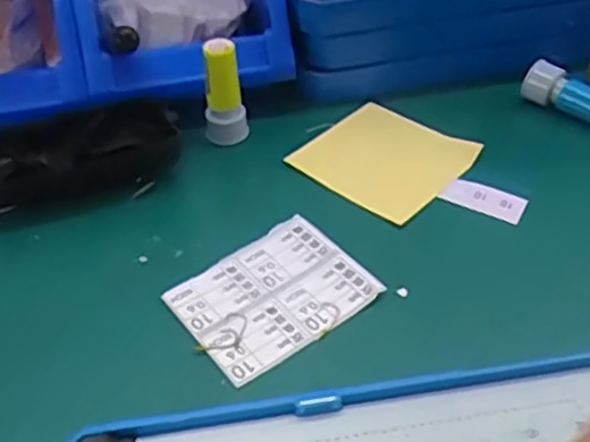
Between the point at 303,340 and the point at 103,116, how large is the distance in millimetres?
182

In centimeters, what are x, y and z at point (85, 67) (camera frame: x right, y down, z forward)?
(-12.0, -8.8, 42.6)

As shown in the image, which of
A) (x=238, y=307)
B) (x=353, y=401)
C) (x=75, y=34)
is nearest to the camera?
(x=353, y=401)

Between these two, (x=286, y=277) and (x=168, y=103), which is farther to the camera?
(x=168, y=103)

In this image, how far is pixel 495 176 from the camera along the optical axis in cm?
48.8

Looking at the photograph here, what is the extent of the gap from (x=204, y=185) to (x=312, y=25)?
11.6 centimetres

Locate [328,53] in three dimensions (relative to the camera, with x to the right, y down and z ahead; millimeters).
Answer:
(20, -102, 452)

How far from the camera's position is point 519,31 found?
0.481 meters

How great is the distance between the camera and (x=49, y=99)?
16.55 inches

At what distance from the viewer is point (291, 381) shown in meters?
0.324

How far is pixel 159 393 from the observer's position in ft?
1.087

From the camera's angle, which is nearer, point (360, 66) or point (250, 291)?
point (250, 291)

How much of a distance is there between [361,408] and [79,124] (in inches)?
9.05

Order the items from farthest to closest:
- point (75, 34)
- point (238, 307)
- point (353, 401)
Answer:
point (75, 34) > point (238, 307) > point (353, 401)

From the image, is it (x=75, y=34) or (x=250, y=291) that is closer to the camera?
(x=250, y=291)

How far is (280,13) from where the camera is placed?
44.3cm

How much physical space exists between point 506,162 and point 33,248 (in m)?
0.293

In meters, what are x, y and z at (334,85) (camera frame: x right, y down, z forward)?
(0.025, -0.085, 0.467)

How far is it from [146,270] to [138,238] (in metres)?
0.020

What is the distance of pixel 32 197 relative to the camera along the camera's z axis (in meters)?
0.394

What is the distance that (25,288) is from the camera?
0.373 m

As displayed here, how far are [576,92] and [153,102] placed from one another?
0.251 meters

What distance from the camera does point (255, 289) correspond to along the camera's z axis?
35.6 centimetres
